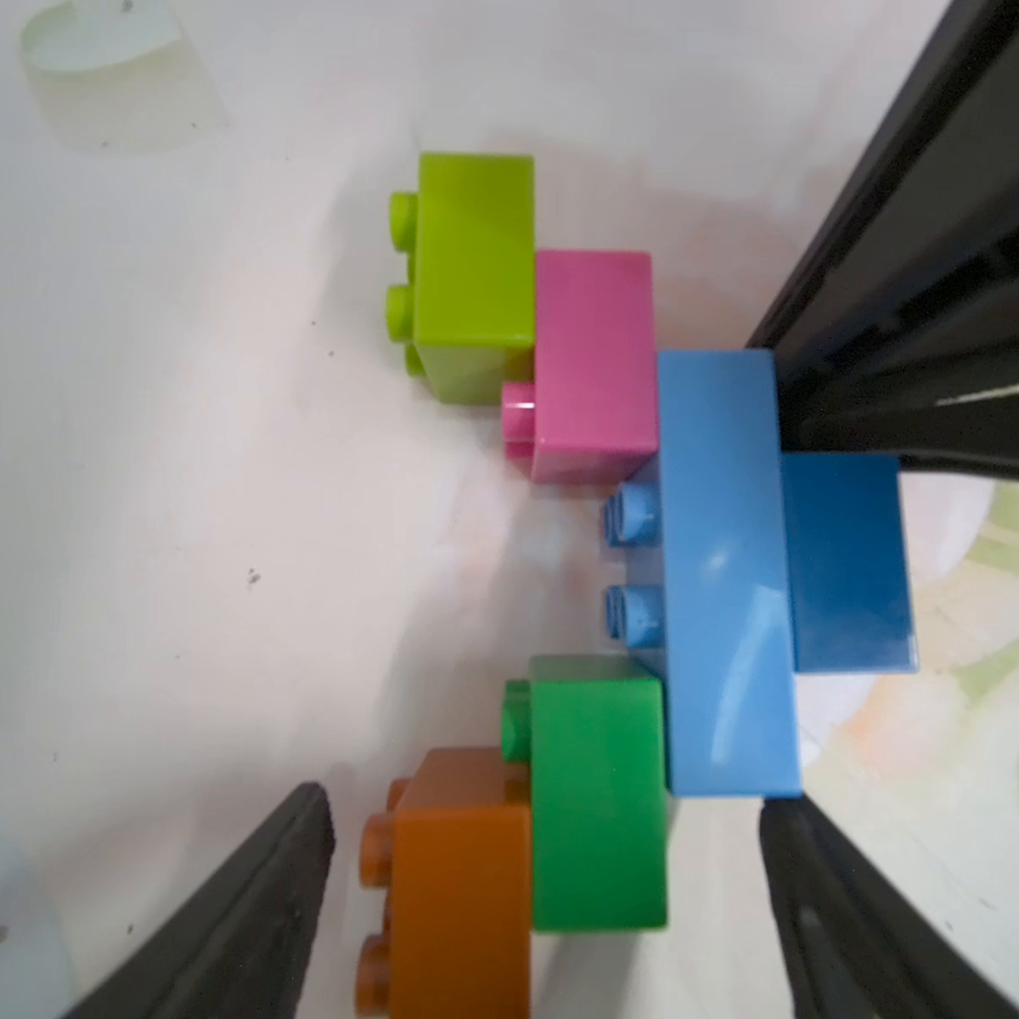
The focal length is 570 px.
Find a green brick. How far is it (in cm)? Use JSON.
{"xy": [596, 796], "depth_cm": 8.7}
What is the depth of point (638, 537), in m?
0.103
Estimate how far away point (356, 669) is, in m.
0.117
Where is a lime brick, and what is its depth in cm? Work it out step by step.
Location: (473, 265)
Opposite edges: (407, 278), (534, 280)
Apparent size = sqrt((534 - 407)^2 + (280 - 278)^2) = 127 px
Actual size: about 2.2 cm
Distance from the camera = focal length * actual size / apparent size = 570 * 2.2 / 127 = 9.9 cm
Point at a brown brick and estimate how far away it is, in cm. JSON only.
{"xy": [460, 881], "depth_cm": 8.3}
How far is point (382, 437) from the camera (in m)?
0.124
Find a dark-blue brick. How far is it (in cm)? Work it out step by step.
Location: (847, 566)
Opposite edges: (788, 567), (906, 558)
Apparent size = sqrt((906 - 788)^2 + (567 - 558)^2) = 118 px
Actual size: about 2.0 cm
Distance from the camera = focal length * actual size / apparent size = 570 * 2.0 / 118 = 9.7 cm
